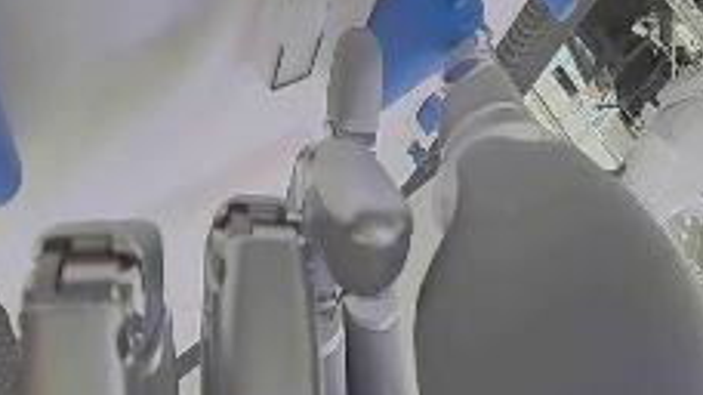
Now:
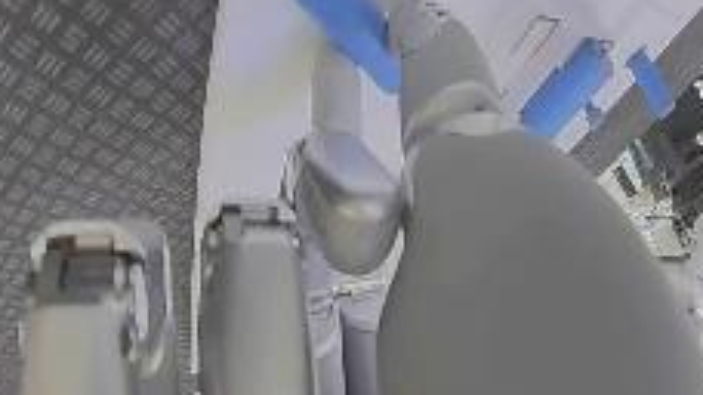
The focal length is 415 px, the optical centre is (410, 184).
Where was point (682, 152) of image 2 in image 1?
[621, 44]
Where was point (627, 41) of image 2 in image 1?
out of view
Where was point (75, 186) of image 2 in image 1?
out of view
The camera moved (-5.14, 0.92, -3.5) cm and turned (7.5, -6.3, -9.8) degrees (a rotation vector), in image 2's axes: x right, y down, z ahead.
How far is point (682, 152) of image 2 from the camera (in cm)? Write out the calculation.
Match in image 1: (621, 44)
Lens distortion: too large to triangulate
Depth by eye ~ 151.0 cm
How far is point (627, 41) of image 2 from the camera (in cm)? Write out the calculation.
Match in image 1: out of view, so can't triangulate
Depth by eye ~ 26.1 cm
